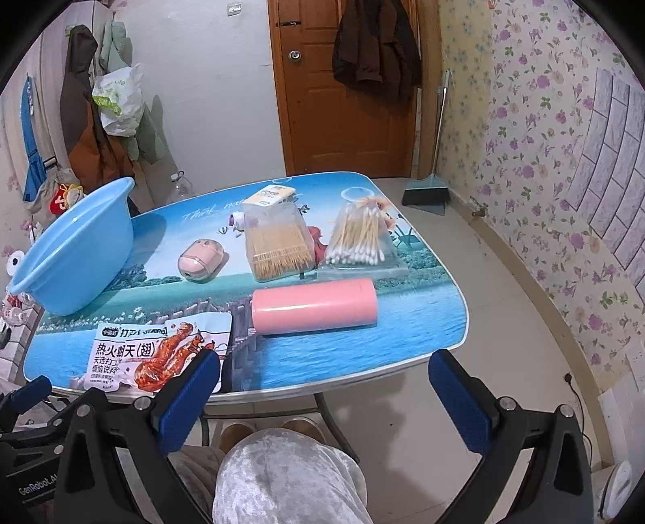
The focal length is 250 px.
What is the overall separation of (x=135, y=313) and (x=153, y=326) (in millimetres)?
44

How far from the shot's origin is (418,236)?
0.264 meters

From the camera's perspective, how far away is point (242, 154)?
1.427 m

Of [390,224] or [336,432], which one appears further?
[336,432]

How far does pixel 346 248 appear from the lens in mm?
229

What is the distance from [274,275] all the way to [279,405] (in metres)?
0.559

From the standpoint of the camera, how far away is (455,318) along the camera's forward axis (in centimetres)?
17.6

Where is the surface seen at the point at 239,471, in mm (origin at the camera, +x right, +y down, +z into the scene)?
(-72, 176, 146)

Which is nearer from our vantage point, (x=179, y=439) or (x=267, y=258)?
(x=179, y=439)

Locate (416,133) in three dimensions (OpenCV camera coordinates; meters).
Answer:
(0.648, -0.906, 1.482)

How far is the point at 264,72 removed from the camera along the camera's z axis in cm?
110.3

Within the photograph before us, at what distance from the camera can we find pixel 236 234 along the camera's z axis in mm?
290

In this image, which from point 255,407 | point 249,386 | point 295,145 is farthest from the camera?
point 295,145

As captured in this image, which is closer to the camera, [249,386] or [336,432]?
[249,386]

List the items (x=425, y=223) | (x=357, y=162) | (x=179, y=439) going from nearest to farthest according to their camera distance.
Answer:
(x=179, y=439) → (x=425, y=223) → (x=357, y=162)

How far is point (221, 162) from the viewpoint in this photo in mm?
1430

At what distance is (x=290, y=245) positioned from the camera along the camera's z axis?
219 millimetres

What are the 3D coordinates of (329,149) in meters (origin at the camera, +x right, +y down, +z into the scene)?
(0.044, -0.736, 1.498)

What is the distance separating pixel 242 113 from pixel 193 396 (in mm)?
1572

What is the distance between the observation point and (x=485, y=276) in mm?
950

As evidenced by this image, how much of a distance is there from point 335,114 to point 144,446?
5.348 ft

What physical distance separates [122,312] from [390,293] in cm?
27.5

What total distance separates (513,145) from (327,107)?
3.494 ft
